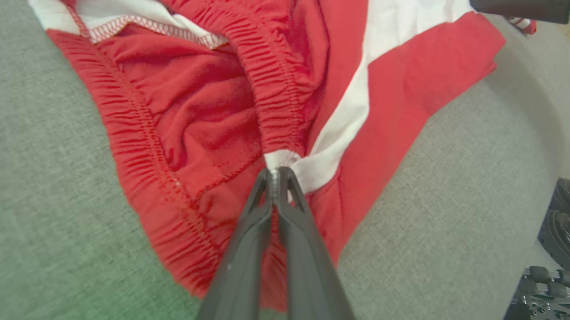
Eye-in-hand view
1. If I'm looking through this camera, how far away is the point at (245, 111) in cm? Roughly is fine.
The point at (245, 111) sits about 11 centimetres away.
2. Camera distance of the point at (468, 153) in cm? Roughly is fine.
The camera is 17 centimetres from the point at (468, 153).
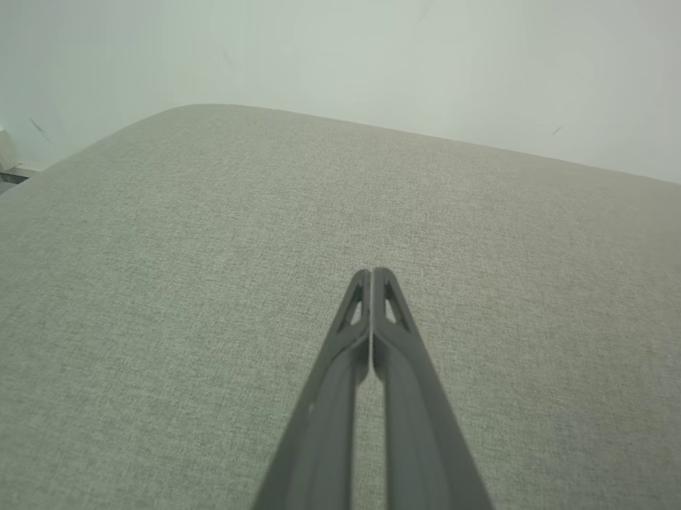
3. If I'm looking through this camera, how far away is the point at (240, 423) in cm? Roughly is fine.
The point at (240, 423) sits about 16 centimetres away.
4. Camera distance of the point at (513, 437) in cm? Roughly is fine.
The camera is 16 centimetres from the point at (513, 437).
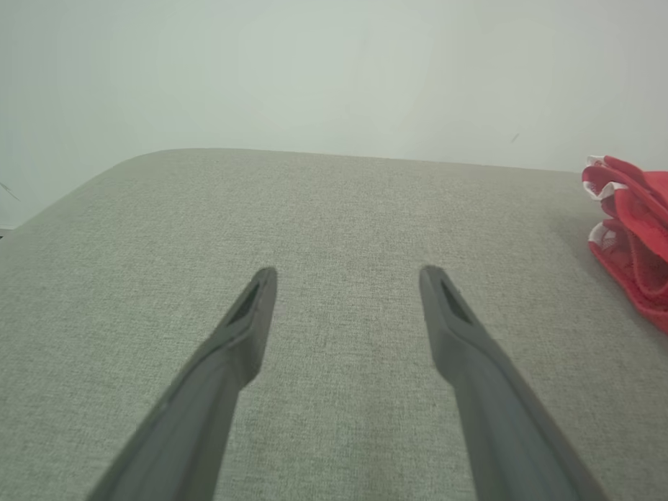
5. If I'm looking through this camera, how far away is the point at (548, 338) in cm? Roughly is fine.
The point at (548, 338) sits about 21 centimetres away.
6. Camera distance of the point at (586, 334) in cm? Roughly is fine.
The camera is 21 centimetres from the point at (586, 334).
